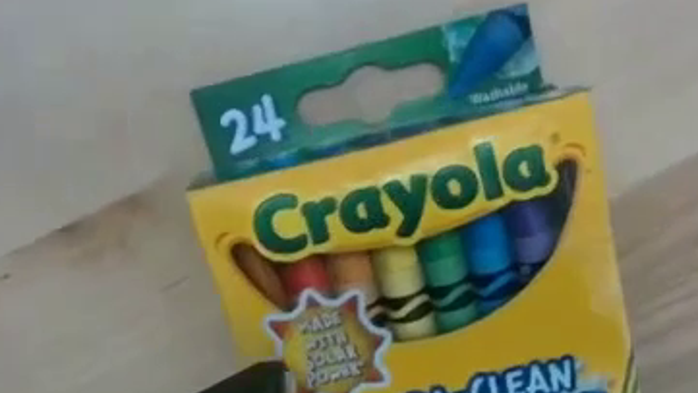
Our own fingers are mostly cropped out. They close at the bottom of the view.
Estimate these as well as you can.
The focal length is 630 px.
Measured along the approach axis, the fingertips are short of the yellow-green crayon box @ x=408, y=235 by 0.3 inches.
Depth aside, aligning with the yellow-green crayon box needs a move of 0.6 inches to the left and 1.0 inches up.
